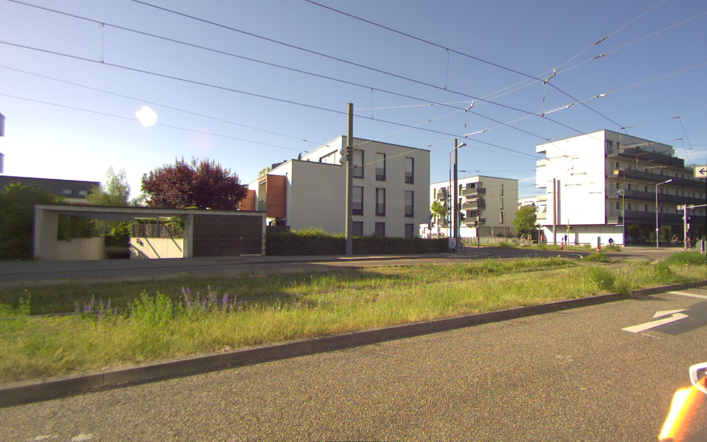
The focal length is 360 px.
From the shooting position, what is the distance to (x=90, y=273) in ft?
38.8

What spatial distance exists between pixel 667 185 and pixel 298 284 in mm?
76846

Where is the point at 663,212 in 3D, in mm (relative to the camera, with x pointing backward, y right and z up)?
(-62014, 52556, 1816)

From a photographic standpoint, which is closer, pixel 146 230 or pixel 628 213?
pixel 146 230

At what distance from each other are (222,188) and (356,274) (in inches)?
719

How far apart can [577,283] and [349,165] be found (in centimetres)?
1805

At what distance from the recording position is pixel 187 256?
18.8 m

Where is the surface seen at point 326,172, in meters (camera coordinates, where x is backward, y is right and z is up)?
(-28.39, -2.31, 3.87)

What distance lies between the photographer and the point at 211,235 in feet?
67.6

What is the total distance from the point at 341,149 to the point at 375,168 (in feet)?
24.0

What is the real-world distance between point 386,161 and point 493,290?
2473cm

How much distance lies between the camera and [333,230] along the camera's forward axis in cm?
2869

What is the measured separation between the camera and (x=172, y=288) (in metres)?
8.84

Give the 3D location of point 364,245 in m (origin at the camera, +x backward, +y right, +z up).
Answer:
(-25.72, 0.62, -1.51)

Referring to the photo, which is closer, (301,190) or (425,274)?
(425,274)

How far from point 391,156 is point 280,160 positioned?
413 inches

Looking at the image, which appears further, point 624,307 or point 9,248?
point 9,248

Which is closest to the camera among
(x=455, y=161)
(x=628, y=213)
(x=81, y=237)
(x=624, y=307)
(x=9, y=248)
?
(x=624, y=307)

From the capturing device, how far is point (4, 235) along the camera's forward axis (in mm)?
18299

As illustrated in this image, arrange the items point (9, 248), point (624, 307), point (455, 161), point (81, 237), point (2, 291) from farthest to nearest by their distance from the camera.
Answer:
point (455, 161)
point (81, 237)
point (9, 248)
point (2, 291)
point (624, 307)

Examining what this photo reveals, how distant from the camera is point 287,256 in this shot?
65.7 ft

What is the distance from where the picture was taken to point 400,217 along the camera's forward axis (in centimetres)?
3222

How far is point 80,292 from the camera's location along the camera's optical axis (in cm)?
837
